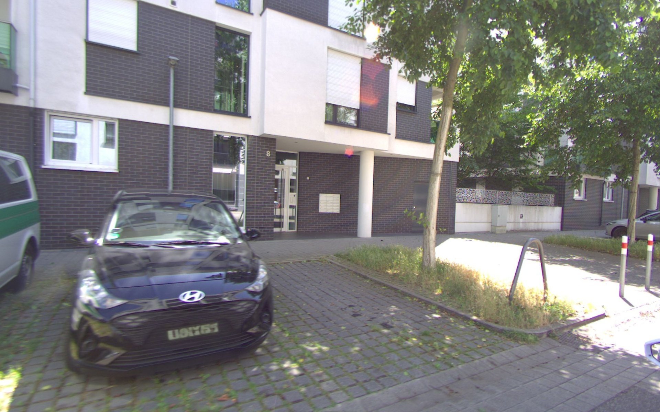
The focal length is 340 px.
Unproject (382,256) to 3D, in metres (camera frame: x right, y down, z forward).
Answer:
(1.08, 1.01, 7.37)

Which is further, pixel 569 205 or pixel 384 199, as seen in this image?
pixel 569 205

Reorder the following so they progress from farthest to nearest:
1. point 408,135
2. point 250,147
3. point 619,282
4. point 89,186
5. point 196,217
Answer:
point 408,135
point 250,147
point 89,186
point 619,282
point 196,217

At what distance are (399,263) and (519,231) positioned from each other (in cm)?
1185

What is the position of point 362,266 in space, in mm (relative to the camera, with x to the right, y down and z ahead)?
(602, 1133, 6915)

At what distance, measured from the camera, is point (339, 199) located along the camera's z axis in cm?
1346

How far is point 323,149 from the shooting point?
42.0 feet

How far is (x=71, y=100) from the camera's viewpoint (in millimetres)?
7775

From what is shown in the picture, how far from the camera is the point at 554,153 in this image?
12.6 m

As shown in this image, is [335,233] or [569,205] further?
[569,205]

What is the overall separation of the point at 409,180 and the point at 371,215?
2.16 meters

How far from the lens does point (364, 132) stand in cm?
1140

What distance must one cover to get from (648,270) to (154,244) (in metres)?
10.5

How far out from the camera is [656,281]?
7116 mm

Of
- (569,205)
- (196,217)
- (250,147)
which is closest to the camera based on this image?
(196,217)

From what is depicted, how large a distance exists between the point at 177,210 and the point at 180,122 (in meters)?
5.92

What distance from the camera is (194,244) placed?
3281 mm

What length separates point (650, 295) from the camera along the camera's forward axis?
5.94 meters

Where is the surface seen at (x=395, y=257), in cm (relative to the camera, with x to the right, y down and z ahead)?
(133, 100, 720)

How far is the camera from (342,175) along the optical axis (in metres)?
13.4

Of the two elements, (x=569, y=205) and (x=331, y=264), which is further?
(x=569, y=205)

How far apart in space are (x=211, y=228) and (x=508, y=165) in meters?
17.2

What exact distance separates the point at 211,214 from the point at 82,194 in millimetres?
5266
